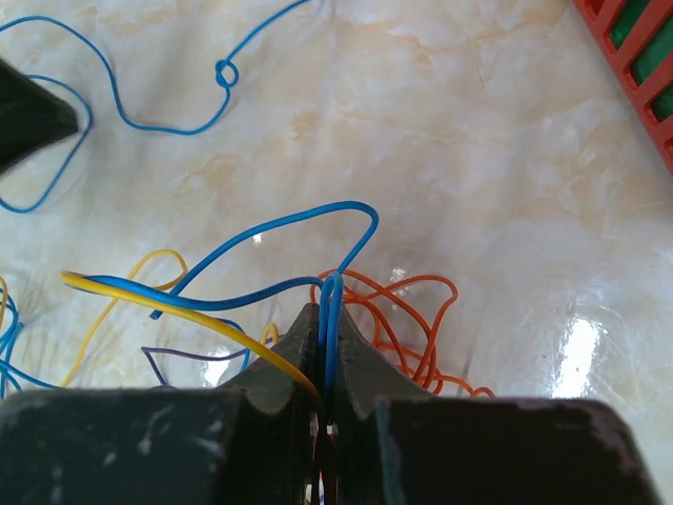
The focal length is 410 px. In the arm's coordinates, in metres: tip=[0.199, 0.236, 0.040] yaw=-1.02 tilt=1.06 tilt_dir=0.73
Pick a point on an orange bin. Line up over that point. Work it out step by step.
Orange bin: pixel (632, 31)
Going straight down, the gripper lands at: (347, 313)
Offset right in the picture ≈ 0.100 m
Offset up in the picture ≈ 0.083 m
Picture right, in the arm's axes = (cos(yaw), sin(yaw)) = (cos(-1.02), sin(-1.02)) = (0.523, -0.852)
Picture up, in the arm's axes = (-sin(yaw), cos(yaw)) = (0.852, 0.523)
Move = offset right × picture right + offset up × picture up = 0.100 × (0.523, -0.852) + 0.083 × (0.852, 0.523) = (0.123, -0.042) m
Goal = tip + move = (0.199, 0.236) + (0.123, -0.042) = (0.322, 0.194) m
Distance to move = √(0.123² + (-0.042)²) = 0.130 m
Already lined up (within 0.02 m)? 0.130 ≥ 0.02, so no
